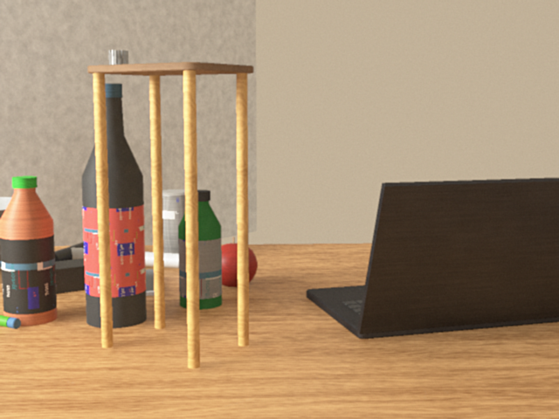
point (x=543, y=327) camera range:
96.8 centimeters
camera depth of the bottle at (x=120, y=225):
95.1 centimeters
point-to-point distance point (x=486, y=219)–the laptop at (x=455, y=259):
5.9 centimeters
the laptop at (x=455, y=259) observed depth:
90.0 centimeters
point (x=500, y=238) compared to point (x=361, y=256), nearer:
point (x=500, y=238)
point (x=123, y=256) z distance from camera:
95.7 centimeters
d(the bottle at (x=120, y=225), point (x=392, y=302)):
34.0 centimeters
